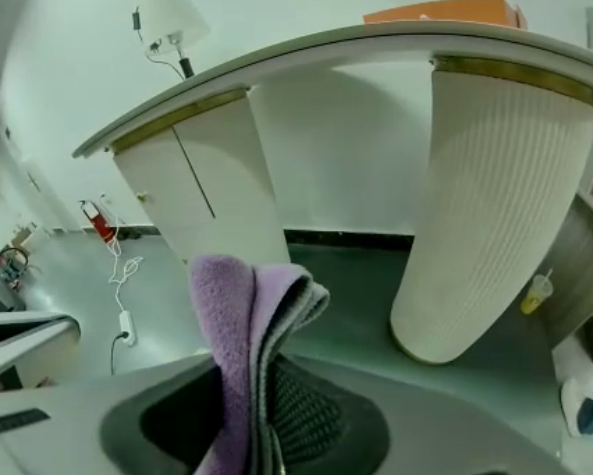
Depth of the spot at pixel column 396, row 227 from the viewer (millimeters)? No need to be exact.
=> 904 millimeters
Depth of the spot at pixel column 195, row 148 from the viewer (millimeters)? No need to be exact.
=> 374 millimeters
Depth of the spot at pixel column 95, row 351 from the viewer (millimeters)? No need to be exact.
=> 673 millimeters
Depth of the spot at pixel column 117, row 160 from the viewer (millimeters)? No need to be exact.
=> 358 millimeters
